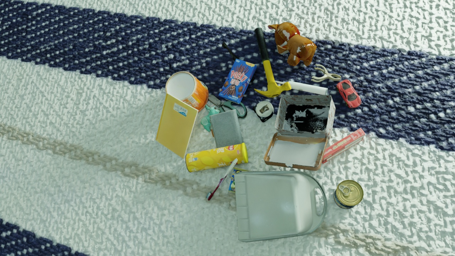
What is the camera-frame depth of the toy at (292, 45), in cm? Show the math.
Edges: (269, 25), (310, 63)
Real span parallel to the image plane ≈ 20.6 cm
Apparent span = sqrt((310 - 269)^2 + (63 - 25)^2) = 56 px
Focal length ≈ 330 px
Depth = focal length * real span / apparent span = 330 * 20.6 / 56 = 121.4 cm
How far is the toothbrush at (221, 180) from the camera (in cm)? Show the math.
Edges: (237, 159), (207, 199)
Real span parallel to the image plane ≈ 17.2 cm
Apparent span = sqrt((237 - 207)^2 + (199 - 159)^2) = 50 px
Depth = focal length * real span / apparent span = 330 * 17.2 / 50 = 113.5 cm
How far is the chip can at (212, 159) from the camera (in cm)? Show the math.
Edges: (185, 162), (247, 152)
Real span parallel to the image plane ≈ 21.8 cm
Apparent span = sqrt((247 - 185)^2 + (162 - 152)^2) = 63 px
Depth = focal length * real span / apparent span = 330 * 21.8 / 63 = 114.2 cm
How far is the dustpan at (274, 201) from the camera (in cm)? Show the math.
Edges: (236, 204), (326, 204)
Real span parallel to the image plane ≈ 29.2 cm
Apparent span = 326 - 236 = 90 px
Depth = focal length * real span / apparent span = 330 * 29.2 / 90 = 107.1 cm
